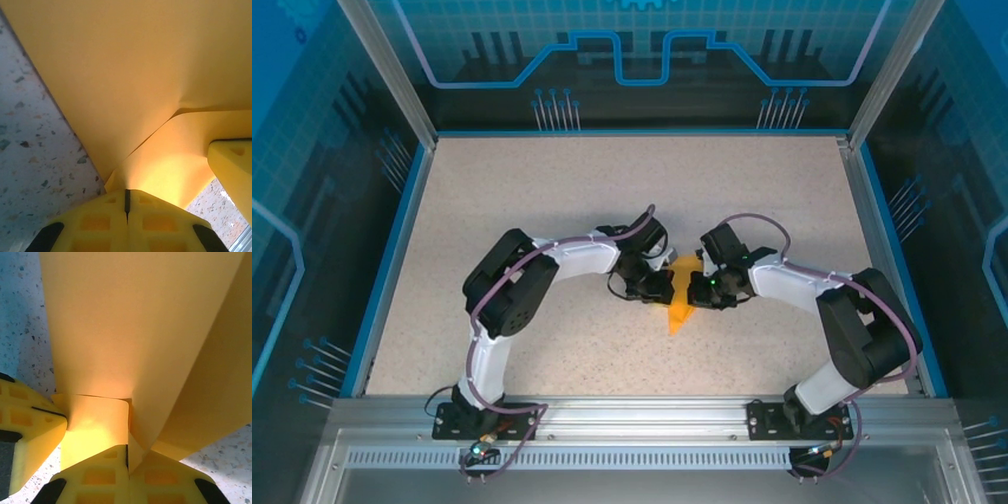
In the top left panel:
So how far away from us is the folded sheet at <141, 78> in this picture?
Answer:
around 7 centimeters
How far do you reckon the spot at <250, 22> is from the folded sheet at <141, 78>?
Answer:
around 5 centimeters
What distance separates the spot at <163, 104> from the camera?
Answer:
around 8 centimeters
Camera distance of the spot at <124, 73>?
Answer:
around 7 centimeters
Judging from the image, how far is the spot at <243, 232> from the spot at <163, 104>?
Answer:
around 25 centimeters
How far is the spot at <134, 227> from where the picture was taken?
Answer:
around 6 centimeters
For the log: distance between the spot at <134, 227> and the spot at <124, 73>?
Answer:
around 5 centimeters
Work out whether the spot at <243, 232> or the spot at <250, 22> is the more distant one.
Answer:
the spot at <243, 232>
